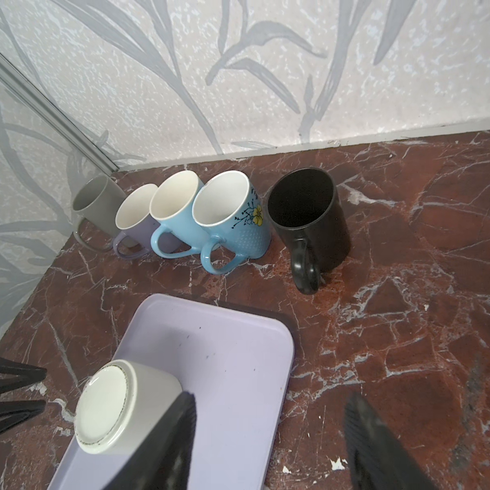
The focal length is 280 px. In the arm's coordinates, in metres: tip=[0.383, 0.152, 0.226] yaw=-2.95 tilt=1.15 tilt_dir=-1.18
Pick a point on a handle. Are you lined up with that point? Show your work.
Handle: pixel (304, 261)
Going straight down, the gripper lands at: (358, 442)
Error right in the picture ≈ -0.013 m
Error up in the picture ≈ 0.143 m
Picture right, in the arm's axes = (cos(yaw), sin(yaw)) = (cos(-2.95), sin(-2.95)) = (-0.982, -0.190)
Picture up, in the arm's axes = (-sin(yaw), cos(yaw)) = (0.190, -0.982)
Move = error right × picture right + error up × picture up = -0.013 × (-0.982, -0.190) + 0.143 × (0.190, -0.982) = (0.040, -0.138) m
New position = tip + move = (0.383, 0.152) + (0.040, -0.138) = (0.423, 0.014) m
Length of the move = √(0.040² + (-0.138)²) = 0.144 m
Lined up (within 0.02 m)? 0.144 ≥ 0.02, so no
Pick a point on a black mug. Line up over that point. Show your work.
Black mug: pixel (304, 211)
Going straight down, the gripper lands at: (358, 442)
Error right in the picture ≈ -0.011 m
Error up in the picture ≈ 0.225 m
Picture right, in the arm's axes = (cos(yaw), sin(yaw)) = (cos(-2.95), sin(-2.95)) = (-0.982, -0.190)
Picture up, in the arm's axes = (-sin(yaw), cos(yaw)) = (0.190, -0.982)
Move = error right × picture right + error up × picture up = -0.011 × (-0.982, -0.190) + 0.225 × (0.190, -0.982) = (0.054, -0.219) m
New position = tip + move = (0.383, 0.152) + (0.054, -0.219) = (0.437, -0.067) m
Length of the move = √(0.054² + (-0.219)²) = 0.226 m
Lined up before moving (within 0.02 m)? 0.226 ≥ 0.02, so no
